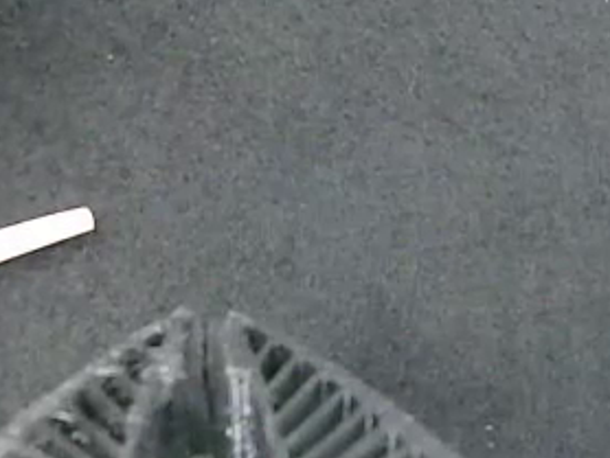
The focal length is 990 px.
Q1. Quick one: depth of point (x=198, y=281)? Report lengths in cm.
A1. 18.3

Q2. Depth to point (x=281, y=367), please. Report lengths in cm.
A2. 12.4

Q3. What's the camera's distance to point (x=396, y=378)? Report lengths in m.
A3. 0.184

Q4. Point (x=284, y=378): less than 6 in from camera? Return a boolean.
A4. True

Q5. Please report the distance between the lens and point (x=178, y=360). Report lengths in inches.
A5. 4.7

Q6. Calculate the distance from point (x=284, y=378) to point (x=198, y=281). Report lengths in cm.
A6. 6.7

